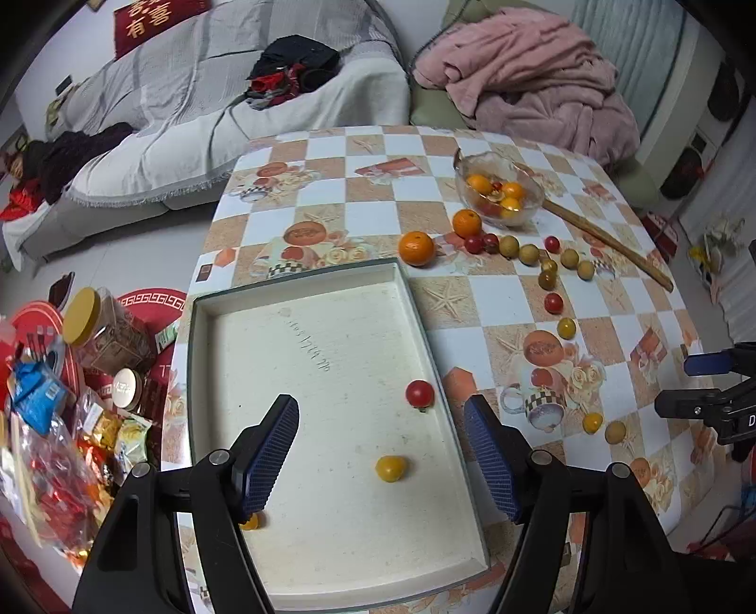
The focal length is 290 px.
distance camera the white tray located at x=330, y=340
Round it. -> 27 cm
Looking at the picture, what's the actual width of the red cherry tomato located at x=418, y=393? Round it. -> 3 cm
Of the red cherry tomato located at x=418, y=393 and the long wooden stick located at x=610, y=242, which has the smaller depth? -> The red cherry tomato
